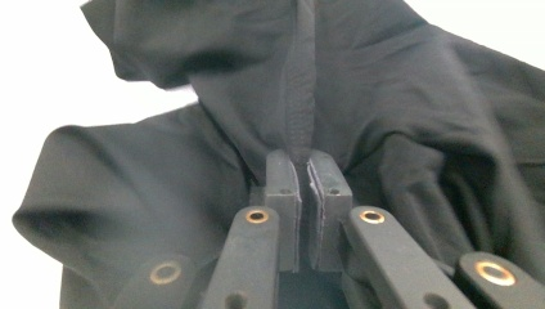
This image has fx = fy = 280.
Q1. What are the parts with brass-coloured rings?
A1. They are parts of the gripper.

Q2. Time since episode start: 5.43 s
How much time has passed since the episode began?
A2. 5.43 s

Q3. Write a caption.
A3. A robot gripper reaches toward a crumpled dark cloth on a white surface.

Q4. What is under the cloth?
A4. A white surface.

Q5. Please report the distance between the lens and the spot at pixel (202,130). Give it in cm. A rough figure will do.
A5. 16 centimetres

